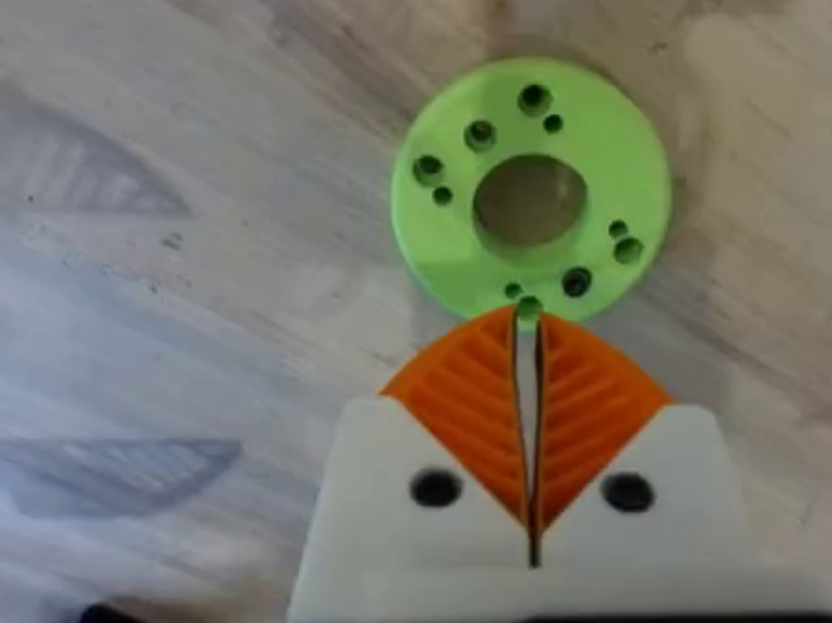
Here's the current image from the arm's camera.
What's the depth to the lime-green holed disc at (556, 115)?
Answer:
0.204 m
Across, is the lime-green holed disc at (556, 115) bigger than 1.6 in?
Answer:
Yes
